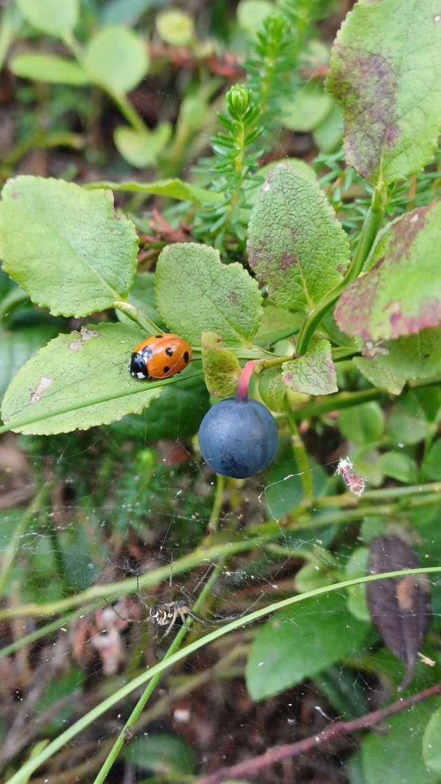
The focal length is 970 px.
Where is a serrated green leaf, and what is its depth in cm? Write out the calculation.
Location: (296, 239)
Edges: (281, 164), (307, 306)
Span in pixels = sqrt((307 - 281)**2 + (306 - 164)**2) = 144 px
Real span ~ 1.5 cm
Depth = focal length * real span / span in pixels = 970 * 1.5 / 144 = 10.1 cm
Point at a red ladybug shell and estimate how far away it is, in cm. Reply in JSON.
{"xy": [160, 357], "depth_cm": 10.4}
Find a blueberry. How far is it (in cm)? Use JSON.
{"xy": [239, 437], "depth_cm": 9.8}
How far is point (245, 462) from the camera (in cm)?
9.9
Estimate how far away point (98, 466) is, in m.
0.125
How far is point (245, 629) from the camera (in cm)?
10.7
